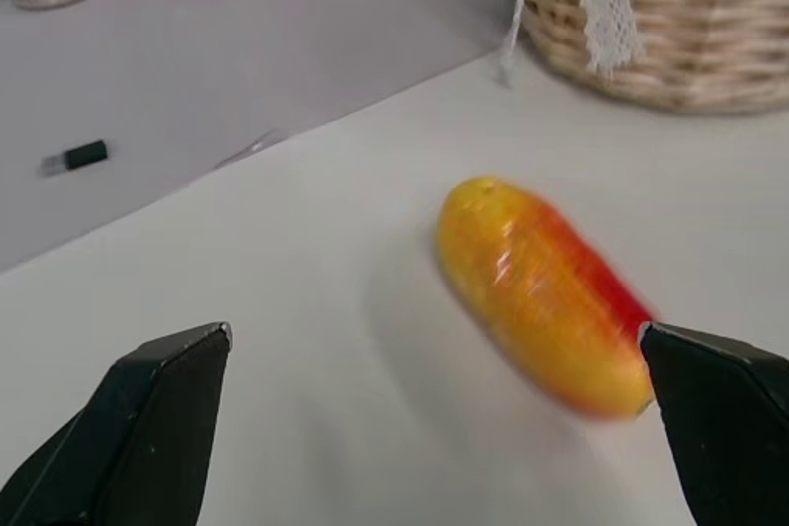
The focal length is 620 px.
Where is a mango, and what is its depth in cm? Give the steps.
Pixel: (551, 303)
Opposite edges: (498, 345), (597, 253)
Apparent size = √((597 − 498)² + (345 − 253)²) = 135 px
Real size ≈ 4.4 cm
Depth = focal length × real size / apparent size = 620 × 4.4 / 135 = 20.2 cm
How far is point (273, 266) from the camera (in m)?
0.272
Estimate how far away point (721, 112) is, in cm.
28.8
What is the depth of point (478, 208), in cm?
22.2
